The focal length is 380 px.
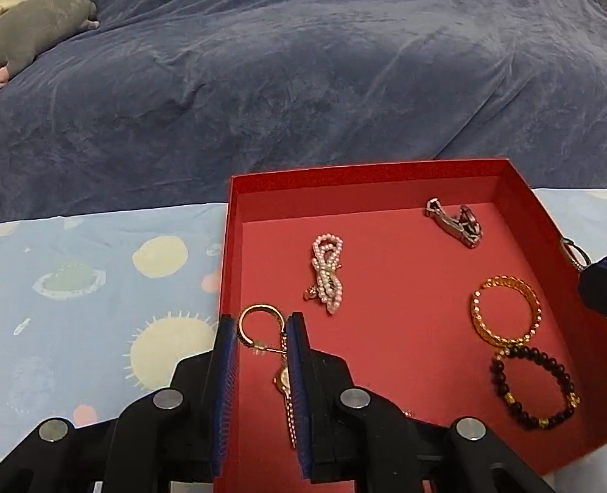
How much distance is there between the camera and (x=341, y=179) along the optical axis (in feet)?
0.961

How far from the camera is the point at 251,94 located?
0.689m

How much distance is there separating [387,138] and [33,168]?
835 millimetres

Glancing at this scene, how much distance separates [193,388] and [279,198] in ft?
0.766

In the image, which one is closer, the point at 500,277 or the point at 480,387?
the point at 480,387

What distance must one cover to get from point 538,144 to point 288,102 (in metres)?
0.580

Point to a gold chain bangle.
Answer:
[506,310]

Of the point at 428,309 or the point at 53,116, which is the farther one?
the point at 53,116

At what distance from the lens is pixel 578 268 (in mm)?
211

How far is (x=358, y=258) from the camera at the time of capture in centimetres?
28.7

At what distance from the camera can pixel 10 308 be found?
0.253 meters

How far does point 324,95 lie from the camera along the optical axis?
0.695 meters

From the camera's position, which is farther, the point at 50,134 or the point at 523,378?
the point at 50,134

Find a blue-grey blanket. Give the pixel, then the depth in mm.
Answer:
(324, 27), 688 mm

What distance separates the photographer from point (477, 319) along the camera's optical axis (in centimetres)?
23.8

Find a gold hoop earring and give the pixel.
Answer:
(260,322)

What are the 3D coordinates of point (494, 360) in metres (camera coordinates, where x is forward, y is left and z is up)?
(0.222, -0.129, -0.076)

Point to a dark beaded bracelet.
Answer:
[534,392]

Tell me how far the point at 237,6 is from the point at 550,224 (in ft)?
3.093

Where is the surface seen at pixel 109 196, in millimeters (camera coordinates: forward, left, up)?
(810, 461, 119)

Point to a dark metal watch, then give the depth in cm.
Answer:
(455, 221), 29.6 cm

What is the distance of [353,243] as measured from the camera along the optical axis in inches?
11.67
